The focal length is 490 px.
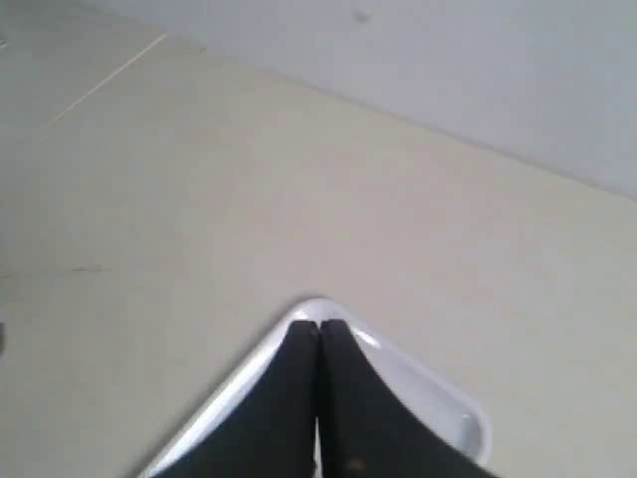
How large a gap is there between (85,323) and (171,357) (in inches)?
4.76

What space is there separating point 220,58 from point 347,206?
0.407m

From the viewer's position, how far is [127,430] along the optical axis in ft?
1.379

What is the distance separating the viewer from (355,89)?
58.7 cm

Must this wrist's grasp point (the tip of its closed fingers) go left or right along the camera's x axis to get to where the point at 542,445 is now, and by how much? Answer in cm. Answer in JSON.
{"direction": "right", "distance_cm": 15.1}

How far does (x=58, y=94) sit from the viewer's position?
863 millimetres

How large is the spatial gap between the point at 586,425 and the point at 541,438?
3.0cm

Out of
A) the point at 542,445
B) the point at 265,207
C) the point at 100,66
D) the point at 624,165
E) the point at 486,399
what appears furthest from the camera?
the point at 100,66

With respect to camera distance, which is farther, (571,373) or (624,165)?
(624,165)

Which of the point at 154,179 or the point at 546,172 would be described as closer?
the point at 546,172

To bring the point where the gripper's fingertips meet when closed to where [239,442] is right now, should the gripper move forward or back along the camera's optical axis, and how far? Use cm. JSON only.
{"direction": "back", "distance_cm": 5.2}

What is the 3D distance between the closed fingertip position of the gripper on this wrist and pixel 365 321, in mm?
311

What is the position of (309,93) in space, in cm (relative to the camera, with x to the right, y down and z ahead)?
(-1.1, -16.9, 65.7)

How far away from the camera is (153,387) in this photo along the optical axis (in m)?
0.439

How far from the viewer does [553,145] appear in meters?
0.440

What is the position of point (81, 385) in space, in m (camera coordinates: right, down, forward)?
(-0.220, 0.155, 0.462)

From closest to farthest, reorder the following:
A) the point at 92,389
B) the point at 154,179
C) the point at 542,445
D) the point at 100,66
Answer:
the point at 542,445, the point at 92,389, the point at 154,179, the point at 100,66

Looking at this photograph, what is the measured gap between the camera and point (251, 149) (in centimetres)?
61.5

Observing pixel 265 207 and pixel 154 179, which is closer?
pixel 265 207

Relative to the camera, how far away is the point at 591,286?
0.389 meters

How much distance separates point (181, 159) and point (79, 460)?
36.1 centimetres

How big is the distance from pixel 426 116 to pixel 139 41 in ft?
2.023

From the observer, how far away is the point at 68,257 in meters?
0.584

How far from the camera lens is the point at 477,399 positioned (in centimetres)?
35.9

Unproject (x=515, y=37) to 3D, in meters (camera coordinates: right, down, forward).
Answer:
(0.155, -0.142, 0.387)

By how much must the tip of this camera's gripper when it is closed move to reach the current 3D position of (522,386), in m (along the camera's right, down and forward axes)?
(0.148, 0.089, 0.236)

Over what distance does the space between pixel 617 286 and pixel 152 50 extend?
0.791 m
